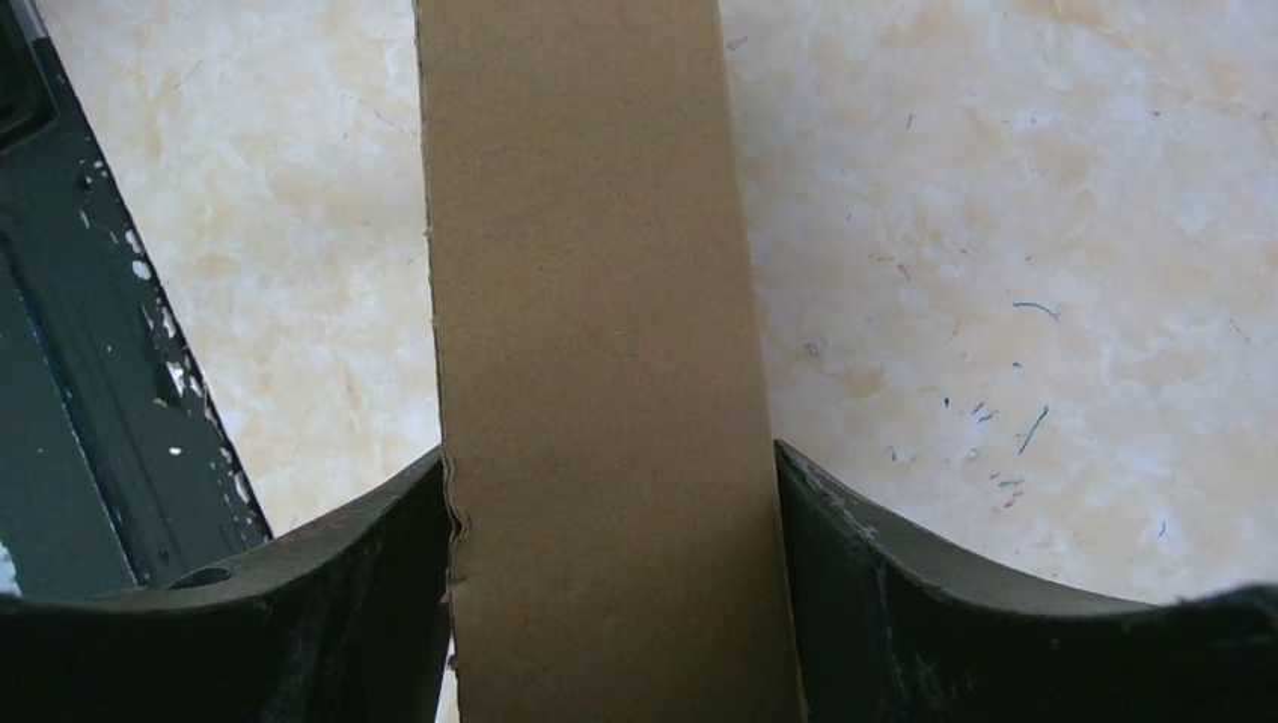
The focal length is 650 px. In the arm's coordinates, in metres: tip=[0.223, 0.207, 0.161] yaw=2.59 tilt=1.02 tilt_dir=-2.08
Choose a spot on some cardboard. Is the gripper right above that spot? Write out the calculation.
Cardboard: at (618, 591)
Where the gripper would land: (622, 455)
Error right in the picture: about 0.002 m
Error up in the picture: about -0.023 m
Picture right, in the arm's axes = (cos(yaw), sin(yaw)) = (cos(2.59), sin(2.59)) = (-0.852, 0.524)
Picture up, in the arm's axes = (-sin(yaw), cos(yaw)) = (-0.524, -0.852)
Move = error right * picture right + error up * picture up = 0.002 * (-0.852, 0.524) + (-0.023) * (-0.524, -0.852) = (0.010, 0.021) m
Target = tip + move = (0.223, 0.207) + (0.010, 0.021) = (0.233, 0.228) m
Distance to move = sqrt(0.010^2 + 0.021^2) = 0.023 m
Lined up (within 0.02 m)? 0.023 >= 0.02, so no
